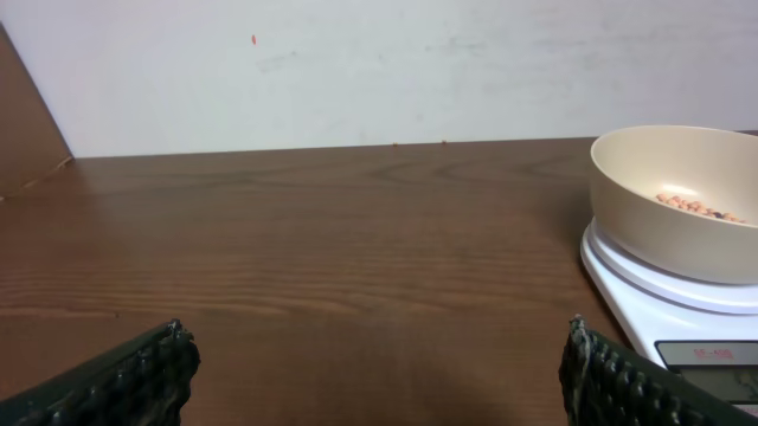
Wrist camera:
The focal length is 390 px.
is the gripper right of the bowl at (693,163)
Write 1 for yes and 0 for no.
0
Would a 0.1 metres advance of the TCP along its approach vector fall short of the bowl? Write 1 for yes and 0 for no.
1
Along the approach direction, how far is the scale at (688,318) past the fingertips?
Approximately 0.136 metres.
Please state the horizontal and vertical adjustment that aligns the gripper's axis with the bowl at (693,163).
0.286 metres right, 0.040 metres down.
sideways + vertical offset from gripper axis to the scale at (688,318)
0.215 metres right, 0.111 metres down.
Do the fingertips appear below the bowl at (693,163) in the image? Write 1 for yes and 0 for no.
1.
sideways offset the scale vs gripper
0.215 metres right.
